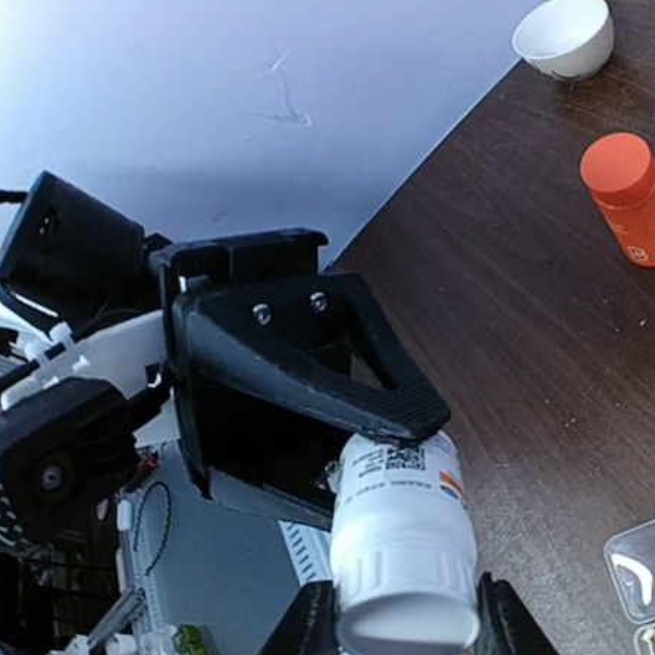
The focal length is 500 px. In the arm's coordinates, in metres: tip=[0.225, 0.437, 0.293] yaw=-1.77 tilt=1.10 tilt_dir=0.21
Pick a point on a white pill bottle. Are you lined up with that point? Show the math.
White pill bottle: at (403, 547)
Going straight down, the gripper lands at: (406, 603)
Error right in the picture ≈ 0.007 m
Error up in the picture ≈ 0.012 m
Picture right, in the arm's axes = (cos(yaw), sin(yaw)) = (cos(-1.77), sin(-1.77)) = (-0.198, -0.980)
Picture up, in the arm's axes = (-sin(yaw), cos(yaw)) = (0.980, -0.198)
Move = error right × picture right + error up × picture up = 0.007 × (-0.198, -0.980) + 0.012 × (0.980, -0.198) = (0.010, -0.009) m
Goal = tip + move = (0.225, 0.437) + (0.010, -0.009) = (0.235, 0.428) m
Distance to move = √(0.010² + (-0.009)²) = 0.013 m
Lined up (within 0.02 m)? 0.013 < 0.02, so yes
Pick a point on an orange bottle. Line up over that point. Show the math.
Orange bottle: at (621, 178)
Going straight down, the gripper lands at: (406, 603)
Error right in the picture ≈ 0.057 m
Error up in the picture ≈ 0.235 m
Picture right, in the arm's axes = (cos(yaw), sin(yaw)) = (cos(-1.77), sin(-1.77)) = (-0.198, -0.980)
Picture up, in the arm's axes = (-sin(yaw), cos(yaw)) = (0.980, -0.198)
Move = error right × picture right + error up × picture up = 0.057 × (-0.198, -0.980) + 0.235 × (0.980, -0.198) = (0.219, -0.102) m
Goal = tip + move = (0.225, 0.437) + (0.219, -0.102) = (0.444, 0.335) m
Distance to move = √(0.219² + (-0.102)²) = 0.242 m
Lined up before the move (within 0.02 m)? 0.242 ≥ 0.02, so no
